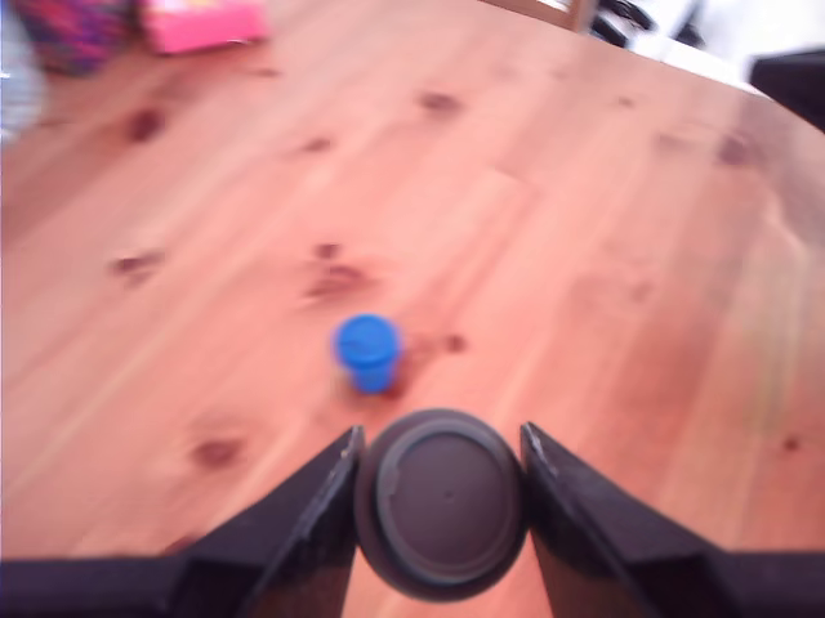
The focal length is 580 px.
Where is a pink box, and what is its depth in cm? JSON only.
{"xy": [178, 25], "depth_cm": 47.9}
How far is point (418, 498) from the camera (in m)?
0.111
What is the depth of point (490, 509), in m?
0.112
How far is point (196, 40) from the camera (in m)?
0.493
